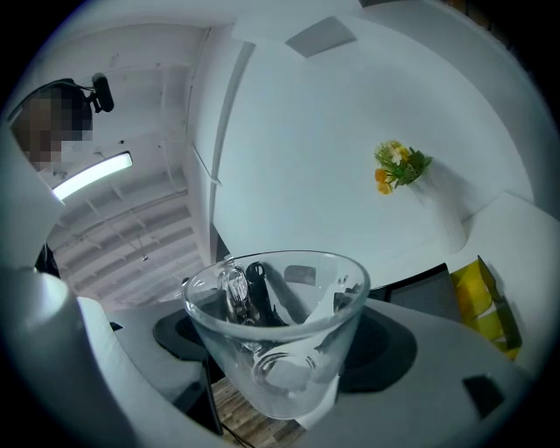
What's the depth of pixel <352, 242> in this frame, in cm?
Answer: 53.4
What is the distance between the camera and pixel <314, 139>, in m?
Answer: 0.470
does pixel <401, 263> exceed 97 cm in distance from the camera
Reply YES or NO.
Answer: NO
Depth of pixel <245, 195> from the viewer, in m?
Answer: 1.006
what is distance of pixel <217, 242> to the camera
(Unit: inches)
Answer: 111.3
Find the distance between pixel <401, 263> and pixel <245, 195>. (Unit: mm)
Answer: 1035
